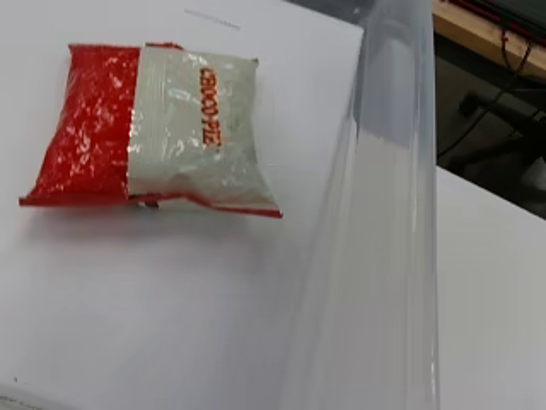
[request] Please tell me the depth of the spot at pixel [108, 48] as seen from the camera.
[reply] I'd estimate 23.6 cm.
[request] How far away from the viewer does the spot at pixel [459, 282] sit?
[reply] I'd say 42.1 cm.
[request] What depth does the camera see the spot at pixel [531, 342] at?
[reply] Its depth is about 40.2 cm.
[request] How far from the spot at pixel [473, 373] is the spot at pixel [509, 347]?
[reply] I get 4.3 cm.
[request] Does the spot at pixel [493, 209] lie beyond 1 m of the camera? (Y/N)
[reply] N
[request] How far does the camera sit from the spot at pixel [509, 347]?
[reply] The depth is 39.3 cm.
